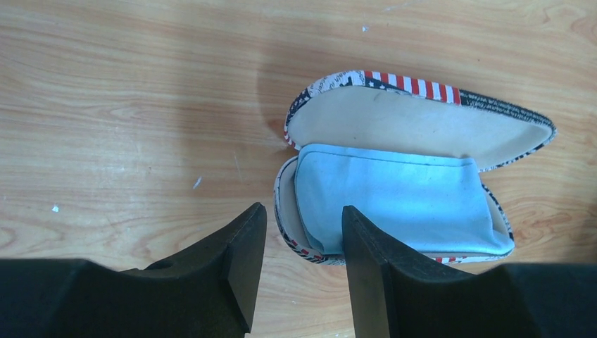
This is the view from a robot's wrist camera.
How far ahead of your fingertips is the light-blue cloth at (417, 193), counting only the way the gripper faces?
Something like 0.7 in.
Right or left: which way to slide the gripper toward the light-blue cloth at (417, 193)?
The answer is right.
